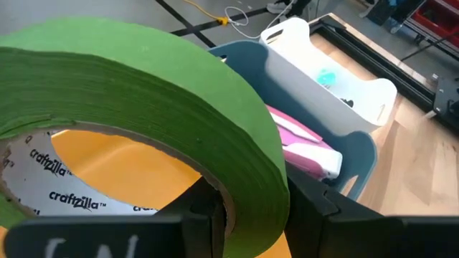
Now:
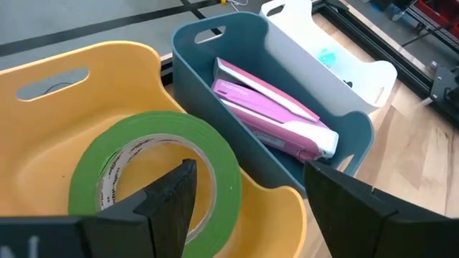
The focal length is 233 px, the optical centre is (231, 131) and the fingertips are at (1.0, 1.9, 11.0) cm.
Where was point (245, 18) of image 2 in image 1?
[246, 47]
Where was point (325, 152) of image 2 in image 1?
[330, 173]
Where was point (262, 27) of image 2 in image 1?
[262, 53]
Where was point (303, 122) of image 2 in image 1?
[305, 143]
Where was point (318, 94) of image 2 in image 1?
[319, 115]
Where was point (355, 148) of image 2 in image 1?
[359, 168]
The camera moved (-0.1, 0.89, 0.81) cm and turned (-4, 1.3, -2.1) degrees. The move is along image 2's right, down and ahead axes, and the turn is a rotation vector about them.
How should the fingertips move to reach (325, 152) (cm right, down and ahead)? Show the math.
Match in image 1: (330, 173)
Lens distortion: small
Corrected for the turn = (330, 173) rotated by (4, -1.3, 2.1) degrees = (322, 160)
Shift in y = 160 - 152 = 8 px, too small to triangulate
Depth ≈ 24.8 cm
Right of the camera = (x - centre x) · depth / focal length = (325 - 231) · 24.8 / 233 = 10.0 cm
Down from the camera = (y - centre y) · depth / focal length = (152 - 131) · 24.8 / 233 = 2.2 cm
From the fingertips = (right, down, depth) - fingertips = (10.0, 2.2, 24.8) - (1.0, 1.9, 11.0) = (9.0, 0.3, 13.8) cm
If I closed now, would that point be between the fingertips? no
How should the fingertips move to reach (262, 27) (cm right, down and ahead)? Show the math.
Match in image 1: (262, 53)
Lens distortion: small
Corrected for the turn = (262, 53) rotated by (4, -1.3, 2.1) degrees = (261, 36)
Shift in y = 36 - 27 = 9 px, too small to triangulate
Depth ≈ 28.9 cm
Right of the camera = (x - centre x) · depth / focal length = (262 - 231) · 28.9 / 233 = 3.8 cm
Down from the camera = (y - centre y) · depth / focal length = (27 - 131) · 28.9 / 233 = -12.9 cm
From the fingertips = (right, down, depth) - fingertips = (3.8, -12.9, 28.9) - (1.0, 1.9, 11.0) = (2.8, -14.8, 17.9) cm
If I closed now, would that point be between the fingertips? no
